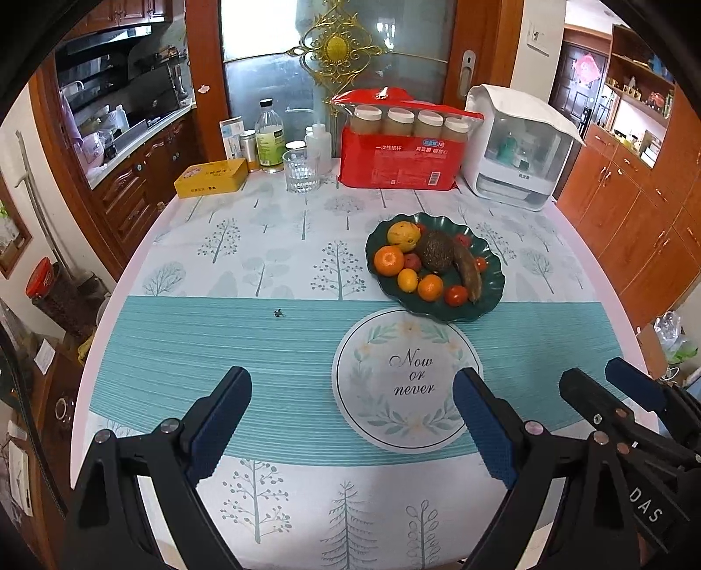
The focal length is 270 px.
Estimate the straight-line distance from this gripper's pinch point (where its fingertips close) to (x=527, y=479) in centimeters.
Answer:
9.7

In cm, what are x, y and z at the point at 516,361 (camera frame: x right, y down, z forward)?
(25.1, 9.6, 34.0)

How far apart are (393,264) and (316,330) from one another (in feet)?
0.484

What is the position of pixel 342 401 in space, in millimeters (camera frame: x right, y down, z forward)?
(-7, 125, 307)

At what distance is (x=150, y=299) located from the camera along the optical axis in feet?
1.251

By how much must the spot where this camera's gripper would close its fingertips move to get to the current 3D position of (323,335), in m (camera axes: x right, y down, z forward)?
(-0.033, 0.016, 0.230)

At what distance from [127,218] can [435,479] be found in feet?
5.512

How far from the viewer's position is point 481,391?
0.290 ft

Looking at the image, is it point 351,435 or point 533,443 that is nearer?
point 533,443

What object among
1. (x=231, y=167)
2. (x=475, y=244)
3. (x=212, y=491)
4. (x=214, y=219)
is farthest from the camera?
(x=231, y=167)

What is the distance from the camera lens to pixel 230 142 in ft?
1.984

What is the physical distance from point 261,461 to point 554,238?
0.765 metres

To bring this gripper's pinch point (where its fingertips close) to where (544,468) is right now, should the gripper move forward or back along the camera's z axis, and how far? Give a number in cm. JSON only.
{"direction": "back", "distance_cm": 8.2}

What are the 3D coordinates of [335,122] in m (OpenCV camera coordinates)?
(-0.038, -0.488, 0.640)

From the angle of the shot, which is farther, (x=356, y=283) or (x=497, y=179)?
(x=497, y=179)

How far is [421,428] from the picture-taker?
0.941 ft

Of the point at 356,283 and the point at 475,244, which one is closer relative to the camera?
the point at 356,283

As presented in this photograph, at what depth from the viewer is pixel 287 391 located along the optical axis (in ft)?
1.019

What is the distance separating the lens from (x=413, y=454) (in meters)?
0.268

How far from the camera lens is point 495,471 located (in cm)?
6.5

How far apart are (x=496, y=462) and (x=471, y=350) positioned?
0.312 m

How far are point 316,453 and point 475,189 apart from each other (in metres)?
0.658

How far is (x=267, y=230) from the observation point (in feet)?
1.596

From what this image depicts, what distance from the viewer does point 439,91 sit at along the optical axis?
0.559 m

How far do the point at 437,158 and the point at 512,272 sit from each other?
29.6 cm

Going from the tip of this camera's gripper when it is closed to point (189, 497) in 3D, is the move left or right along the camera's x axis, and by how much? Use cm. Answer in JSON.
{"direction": "left", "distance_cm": 3.8}

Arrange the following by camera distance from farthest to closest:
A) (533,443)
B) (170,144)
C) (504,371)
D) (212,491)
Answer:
(170,144) → (504,371) → (212,491) → (533,443)
